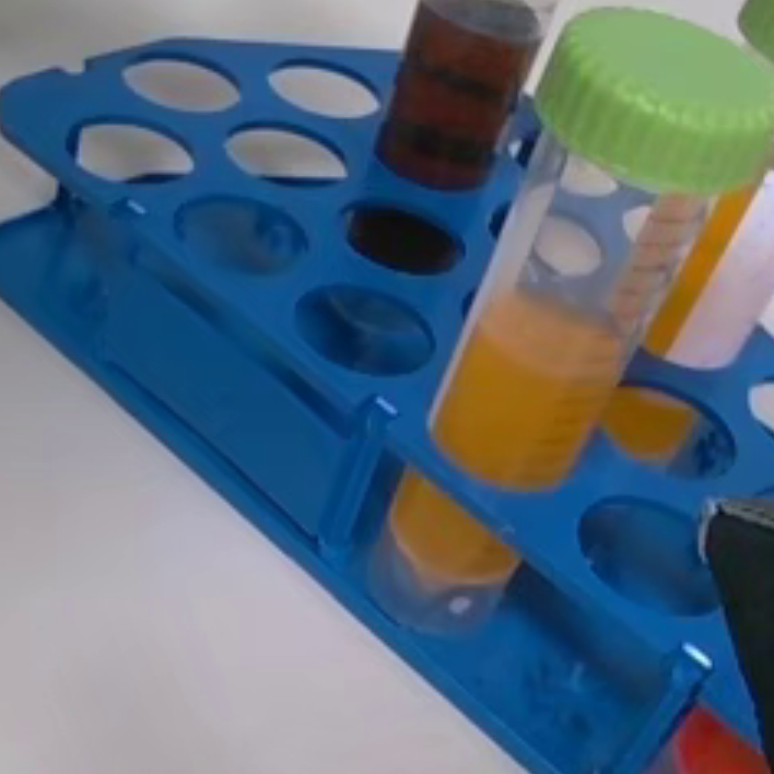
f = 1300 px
Could you tell me the width of the green cap located at (x=657, y=100) (m)? Return JSON.
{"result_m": 0.033}
Depth to the green cap located at (x=657, y=100), please. In m, please. Return JSON.
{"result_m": 0.180}
